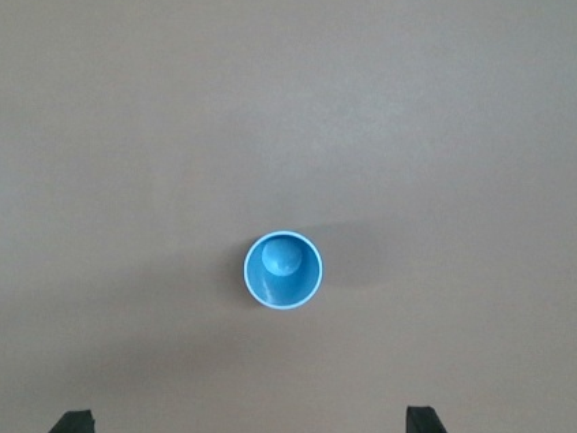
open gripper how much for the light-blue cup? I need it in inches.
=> The light-blue cup is approximately 3.5 inches in width.
